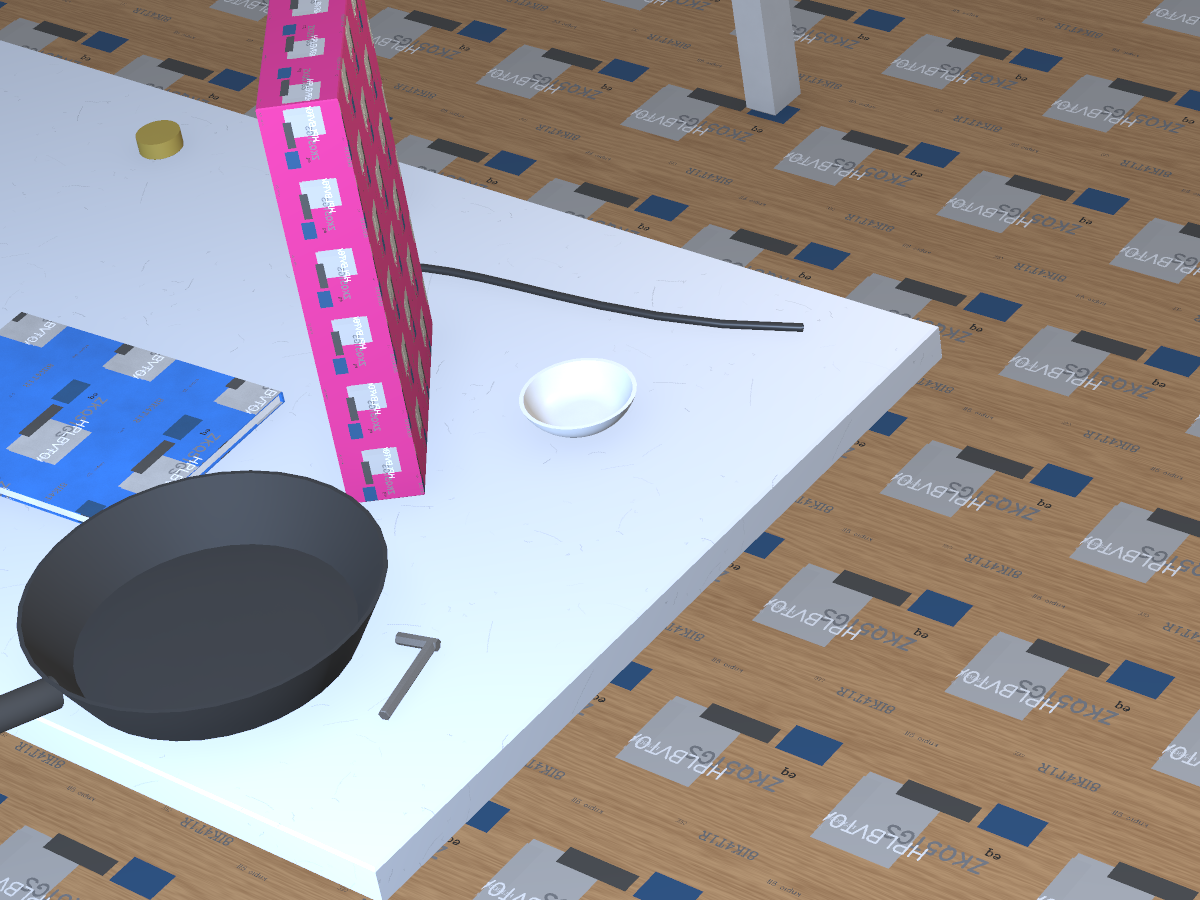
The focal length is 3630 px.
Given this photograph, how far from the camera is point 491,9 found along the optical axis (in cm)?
431.2

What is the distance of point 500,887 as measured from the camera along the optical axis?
10.206 feet

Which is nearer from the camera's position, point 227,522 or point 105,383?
point 227,522

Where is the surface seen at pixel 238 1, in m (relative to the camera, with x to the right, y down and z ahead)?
(-0.440, -0.546, 4.416)

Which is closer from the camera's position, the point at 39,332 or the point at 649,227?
the point at 39,332

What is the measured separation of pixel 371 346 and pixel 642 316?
268 millimetres

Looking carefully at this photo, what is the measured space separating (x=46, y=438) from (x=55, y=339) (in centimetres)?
12.1

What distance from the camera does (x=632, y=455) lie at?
242.5 centimetres

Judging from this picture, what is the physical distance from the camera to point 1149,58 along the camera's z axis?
4015 millimetres

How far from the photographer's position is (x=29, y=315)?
104.29 inches

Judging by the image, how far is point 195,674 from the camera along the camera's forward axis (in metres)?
2.301

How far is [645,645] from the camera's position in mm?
2308

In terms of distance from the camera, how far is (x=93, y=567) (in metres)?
2.375

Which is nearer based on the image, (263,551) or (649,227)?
(263,551)

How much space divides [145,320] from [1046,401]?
1188 millimetres

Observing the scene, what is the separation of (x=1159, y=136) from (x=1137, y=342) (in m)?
0.374

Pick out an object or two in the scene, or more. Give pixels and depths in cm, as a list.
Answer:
- bowl (578, 396): 248.0 cm
- book (109, 418): 253.0 cm

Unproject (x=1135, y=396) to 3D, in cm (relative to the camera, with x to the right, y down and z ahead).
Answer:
(52.1, -5.2, 353.1)
